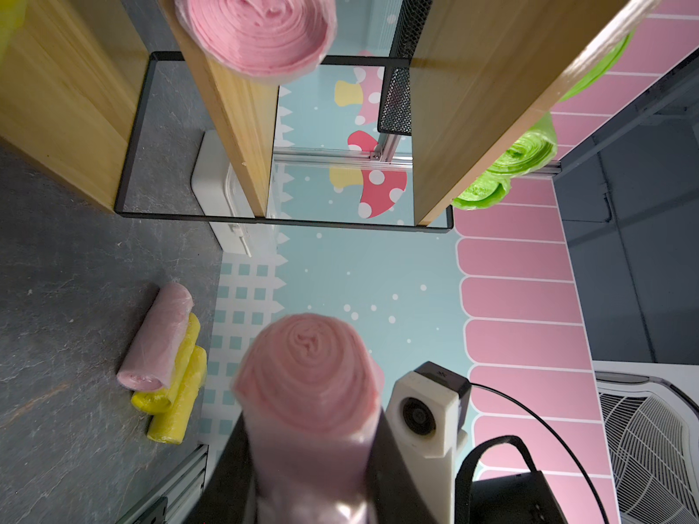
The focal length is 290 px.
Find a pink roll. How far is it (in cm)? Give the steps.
Location: (144, 374)
Edges: (139, 329), (178, 347)
Size in pixels = √((178 - 139)² + (347 - 329)²) = 43 px
Real size ≈ 5.1 cm
Depth = focal length × real size / size in pixels = 290 × 5.1 / 43 = 34.4 cm
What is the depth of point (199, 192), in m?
0.521
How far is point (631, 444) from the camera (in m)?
1.533
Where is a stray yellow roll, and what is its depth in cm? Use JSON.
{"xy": [153, 402], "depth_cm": 37.5}
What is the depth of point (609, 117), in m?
0.702
